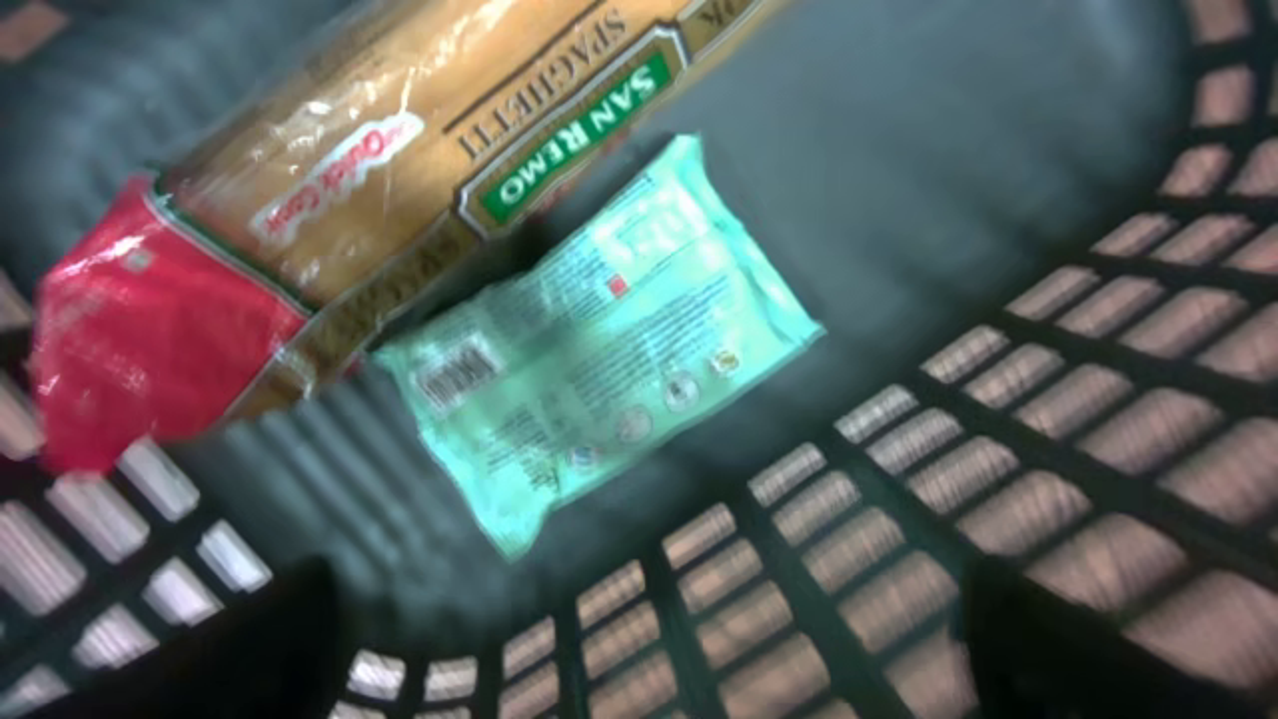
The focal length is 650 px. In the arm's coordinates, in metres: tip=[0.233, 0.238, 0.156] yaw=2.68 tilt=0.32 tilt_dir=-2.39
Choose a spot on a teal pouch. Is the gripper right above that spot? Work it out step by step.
Teal pouch: pixel (602, 350)
Going straight down, the gripper lands at: (596, 404)
Error right in the image ≈ 0.002 m
Error up in the image ≈ 0.018 m
Image right, in the arm's axes = (cos(yaw), sin(yaw)) = (cos(2.68), sin(2.68)) = (-0.895, 0.445)
Image up, in the arm's axes = (-sin(yaw), cos(yaw)) = (-0.445, -0.895)
Move = error right × image right + error up × image up = 0.002 × (-0.895, 0.445) + 0.018 × (-0.445, -0.895) = (-0.010, -0.015) m
Target = tip + move = (0.233, 0.238) + (-0.010, -0.015) = (0.223, 0.223) m
Length of the move = √((-0.010)² + (-0.015)²) = 0.018 m
Lined up (within 0.02 m)? 0.018 < 0.02, so yes
